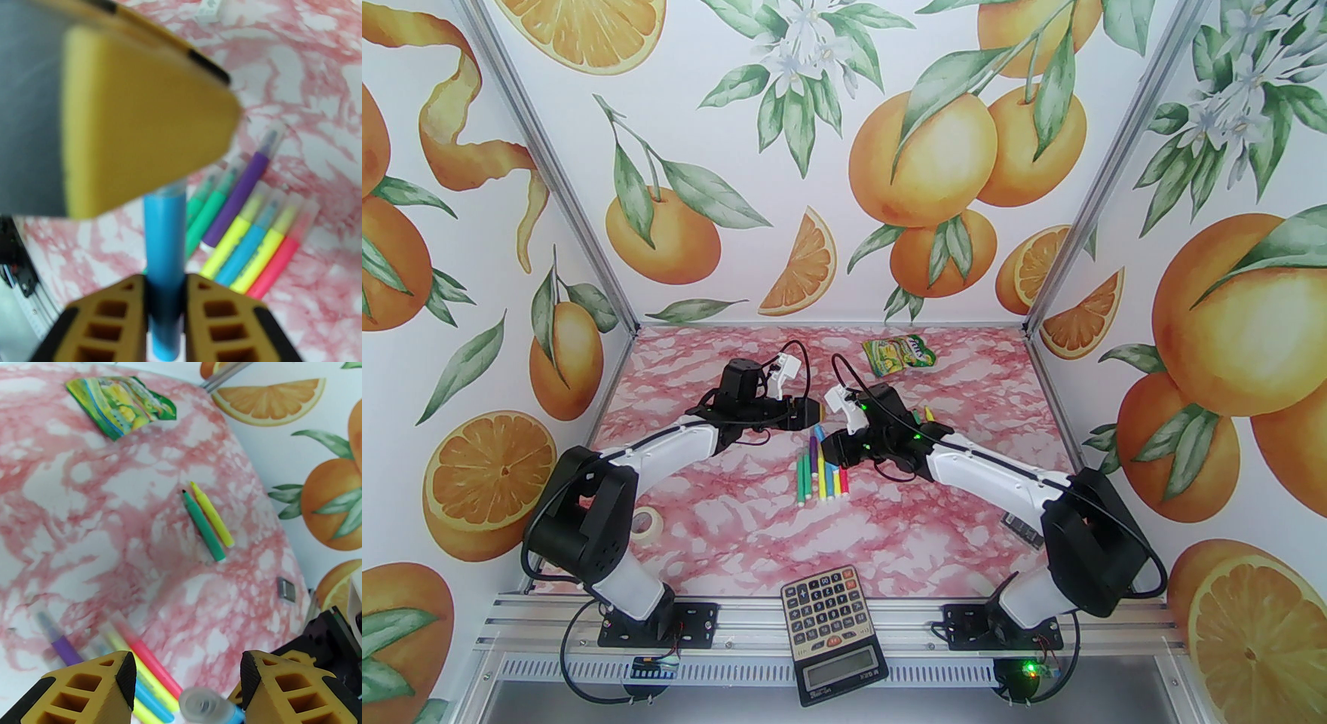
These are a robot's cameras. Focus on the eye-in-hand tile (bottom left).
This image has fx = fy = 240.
Operator: Relative to my fingertips, how far to the side is the yellow pen at (212, 514)?
Robot: Right: 5.7 centimetres
Operator: What is the depth gap between the gripper fingertips and the green pen at (203, 526), along the approach direction only?
Robot: 25.8 centimetres
Operator: For the next grasp on the green pen at (203, 526), shift left or shift right?
Robot: Right
